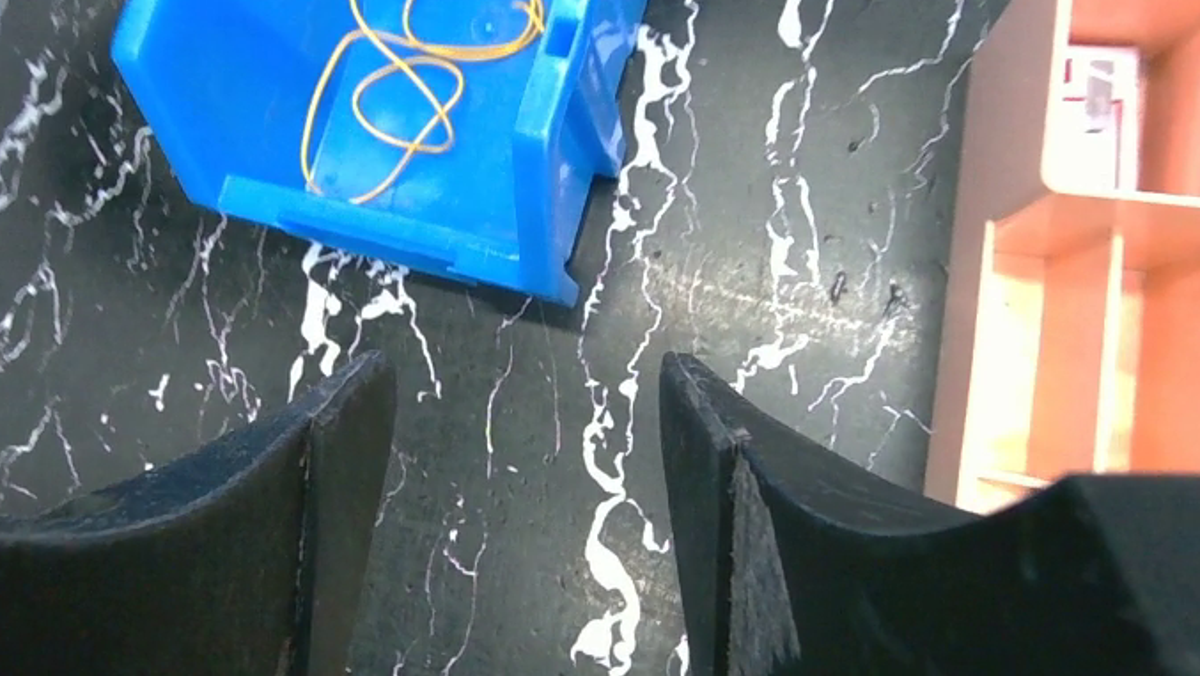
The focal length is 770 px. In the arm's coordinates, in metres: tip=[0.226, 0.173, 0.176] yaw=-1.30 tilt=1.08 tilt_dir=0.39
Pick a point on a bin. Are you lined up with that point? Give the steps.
Bin: at (564, 59)
Spot straight below the gripper: (633, 401)
Gap right in the picture ≈ -0.001 m
Gap up in the picture ≈ 0.091 m
Picture right, in the arm's axes = (cos(yaw), sin(yaw)) = (cos(-1.30), sin(-1.30)) = (0.267, -0.964)
Picture up, in the arm's axes = (-sin(yaw), cos(yaw)) = (0.964, 0.267)
Move = gap right × picture right + gap up × picture up = -0.001 × (0.267, -0.964) + 0.091 × (0.964, 0.267) = (0.087, 0.025) m
Target = tip + move = (0.226, 0.173) + (0.087, 0.025) = (0.313, 0.198) m
Length of the move = √(0.087² + 0.025²) = 0.091 m
Lined up (within 0.02 m)? 0.091 ≥ 0.02, so no
